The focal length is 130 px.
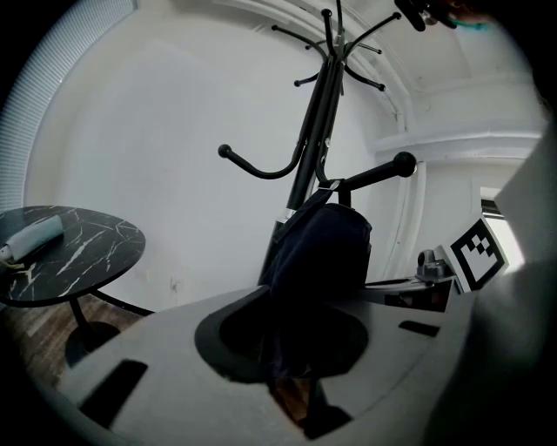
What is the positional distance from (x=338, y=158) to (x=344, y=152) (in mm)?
121

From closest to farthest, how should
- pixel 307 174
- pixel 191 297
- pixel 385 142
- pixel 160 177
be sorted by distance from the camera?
pixel 307 174, pixel 160 177, pixel 191 297, pixel 385 142

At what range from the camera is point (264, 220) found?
0.838 meters

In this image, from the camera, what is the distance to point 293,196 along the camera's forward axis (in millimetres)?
190

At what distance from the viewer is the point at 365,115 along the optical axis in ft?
3.624

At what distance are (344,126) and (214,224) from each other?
1372 mm

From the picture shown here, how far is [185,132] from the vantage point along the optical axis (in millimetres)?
571

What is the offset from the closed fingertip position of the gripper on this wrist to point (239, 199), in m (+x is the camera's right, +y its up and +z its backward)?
(-0.245, 0.186, -0.648)

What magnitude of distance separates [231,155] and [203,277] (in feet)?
2.678

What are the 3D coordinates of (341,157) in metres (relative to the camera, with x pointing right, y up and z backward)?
(0.550, 0.577, -1.033)

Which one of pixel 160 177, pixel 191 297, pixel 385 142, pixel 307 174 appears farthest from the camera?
pixel 385 142

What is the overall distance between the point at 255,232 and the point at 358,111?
64.37 inches

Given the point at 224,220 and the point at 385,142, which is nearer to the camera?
the point at 224,220

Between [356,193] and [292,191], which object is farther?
[356,193]

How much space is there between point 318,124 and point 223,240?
75.3 centimetres

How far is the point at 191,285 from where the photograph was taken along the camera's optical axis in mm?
695

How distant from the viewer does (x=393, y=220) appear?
1094mm

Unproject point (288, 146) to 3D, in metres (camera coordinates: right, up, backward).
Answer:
(0.061, 0.518, -0.827)

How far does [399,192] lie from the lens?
108.9 cm

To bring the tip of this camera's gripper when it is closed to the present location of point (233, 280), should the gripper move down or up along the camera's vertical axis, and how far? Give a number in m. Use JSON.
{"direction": "down", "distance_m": 0.333}

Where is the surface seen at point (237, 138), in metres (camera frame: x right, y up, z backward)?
(-0.255, 0.501, -0.693)

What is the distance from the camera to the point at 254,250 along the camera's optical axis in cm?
84.1

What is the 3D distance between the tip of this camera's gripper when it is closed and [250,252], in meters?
0.760

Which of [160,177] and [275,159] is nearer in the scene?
[160,177]

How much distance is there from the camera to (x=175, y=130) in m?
0.542

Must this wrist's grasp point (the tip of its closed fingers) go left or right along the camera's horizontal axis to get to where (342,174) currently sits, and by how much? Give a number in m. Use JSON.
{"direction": "right", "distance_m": 0.550}

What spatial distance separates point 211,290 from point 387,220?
1.702 m
